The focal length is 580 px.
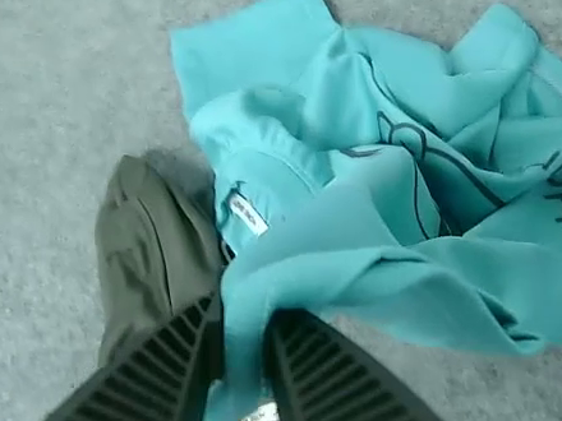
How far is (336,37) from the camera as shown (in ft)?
1.175

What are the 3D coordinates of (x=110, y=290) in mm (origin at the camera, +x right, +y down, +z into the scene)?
(-104, 48, 350)

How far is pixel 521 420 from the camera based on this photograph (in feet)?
0.935

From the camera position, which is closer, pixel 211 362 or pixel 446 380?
pixel 211 362

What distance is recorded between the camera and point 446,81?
1.035 feet

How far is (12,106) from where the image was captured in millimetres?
478

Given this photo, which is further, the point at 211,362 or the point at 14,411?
the point at 14,411

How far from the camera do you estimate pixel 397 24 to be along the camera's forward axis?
36.7 cm

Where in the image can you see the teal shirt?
(432,204)

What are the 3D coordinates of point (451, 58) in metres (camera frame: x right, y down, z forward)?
(0.099, -0.089, 0.335)

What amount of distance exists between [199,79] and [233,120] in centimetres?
10.5

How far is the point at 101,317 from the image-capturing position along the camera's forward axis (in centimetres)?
39.0

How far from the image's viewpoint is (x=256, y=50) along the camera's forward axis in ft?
1.310

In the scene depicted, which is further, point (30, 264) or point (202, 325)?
point (30, 264)

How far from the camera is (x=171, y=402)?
9.5 cm

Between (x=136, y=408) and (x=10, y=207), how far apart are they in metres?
0.404

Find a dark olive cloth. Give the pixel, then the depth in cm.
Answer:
(146,248), 34.4 cm

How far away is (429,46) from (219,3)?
0.559 feet
